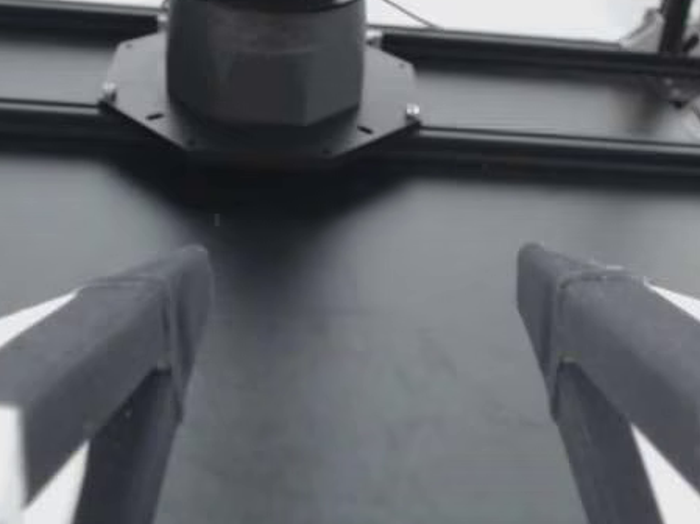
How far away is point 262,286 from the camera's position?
1.645ft

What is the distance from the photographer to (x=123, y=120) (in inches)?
23.49

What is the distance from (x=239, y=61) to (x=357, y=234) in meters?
0.123

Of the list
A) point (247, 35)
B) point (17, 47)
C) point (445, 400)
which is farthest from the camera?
point (17, 47)

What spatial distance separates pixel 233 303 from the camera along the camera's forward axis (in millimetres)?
489

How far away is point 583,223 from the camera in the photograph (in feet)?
1.872

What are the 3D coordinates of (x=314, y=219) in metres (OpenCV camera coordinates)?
(-0.020, -0.024, 0.553)

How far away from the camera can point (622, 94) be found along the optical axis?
28.48 inches

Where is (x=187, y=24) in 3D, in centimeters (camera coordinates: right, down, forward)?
(-9.4, -13.8, 57.4)

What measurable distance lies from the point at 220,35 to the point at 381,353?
0.216 m

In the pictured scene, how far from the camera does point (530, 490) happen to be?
0.404 metres

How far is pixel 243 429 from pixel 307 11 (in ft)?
0.833

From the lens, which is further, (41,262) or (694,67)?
(694,67)

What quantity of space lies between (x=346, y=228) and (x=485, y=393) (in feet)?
0.468

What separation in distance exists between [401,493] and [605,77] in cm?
45.6

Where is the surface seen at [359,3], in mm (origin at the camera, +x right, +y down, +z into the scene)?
(5, -154, 586)

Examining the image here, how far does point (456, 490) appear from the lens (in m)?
0.402

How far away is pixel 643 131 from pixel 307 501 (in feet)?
1.325

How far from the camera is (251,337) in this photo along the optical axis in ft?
1.539

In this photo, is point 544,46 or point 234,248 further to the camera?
point 544,46

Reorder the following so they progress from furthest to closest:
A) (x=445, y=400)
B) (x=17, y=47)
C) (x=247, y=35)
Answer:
(x=17, y=47) > (x=247, y=35) > (x=445, y=400)

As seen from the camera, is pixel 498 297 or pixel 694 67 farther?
pixel 694 67

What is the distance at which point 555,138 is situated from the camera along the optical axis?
2.041 feet
